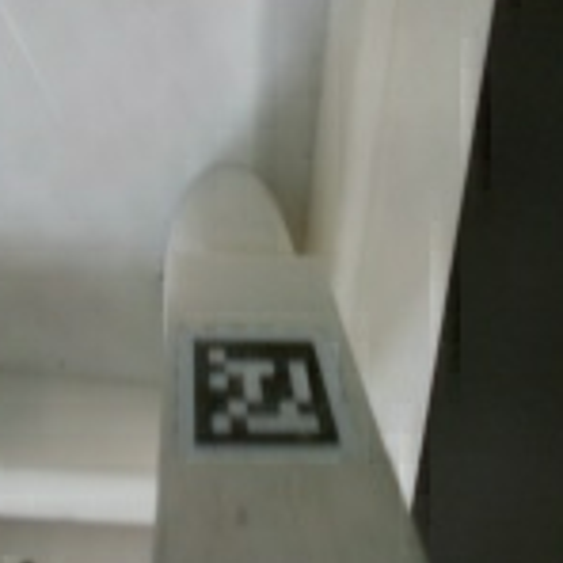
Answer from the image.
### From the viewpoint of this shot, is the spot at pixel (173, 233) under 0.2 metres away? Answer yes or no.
Yes

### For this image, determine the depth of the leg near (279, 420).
Roughly 0.089 metres

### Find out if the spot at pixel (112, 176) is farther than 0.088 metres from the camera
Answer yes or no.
Yes

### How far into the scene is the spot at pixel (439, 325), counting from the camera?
Roughly 0.141 metres

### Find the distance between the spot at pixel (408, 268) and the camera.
Roughly 0.137 metres

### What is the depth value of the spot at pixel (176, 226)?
Roughly 0.149 metres

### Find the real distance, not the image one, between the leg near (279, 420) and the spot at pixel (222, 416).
Roughly 0.009 metres

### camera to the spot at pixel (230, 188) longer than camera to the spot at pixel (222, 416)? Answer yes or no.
Yes

